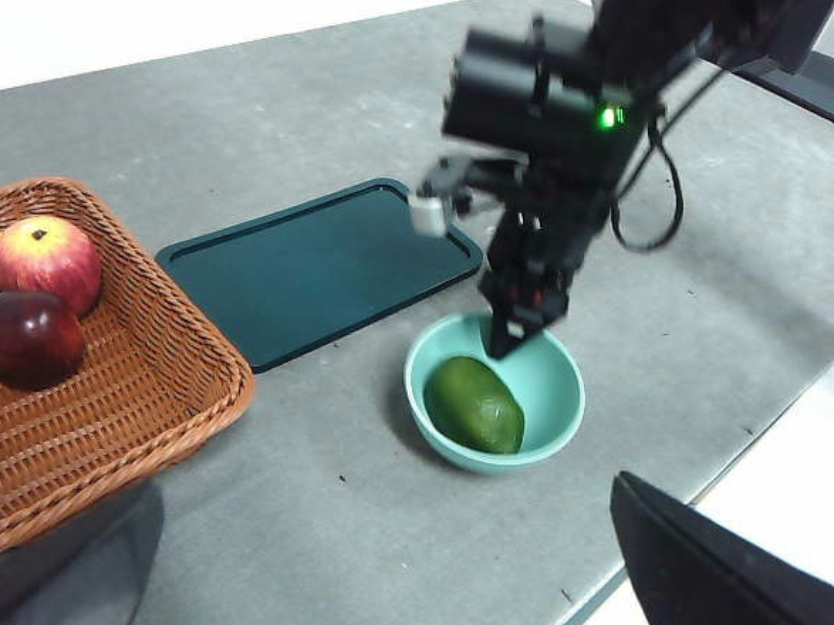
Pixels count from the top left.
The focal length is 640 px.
To line the gripper up with the avocado at (475, 402), it needs to move 5.7 centimeters right.
The remaining forward travel before the fingers are even with the teal bowl at (560, 379) is 31.4 centimeters.
To be level with the avocado at (475, 402), the gripper must still advance 29.1 centimeters.
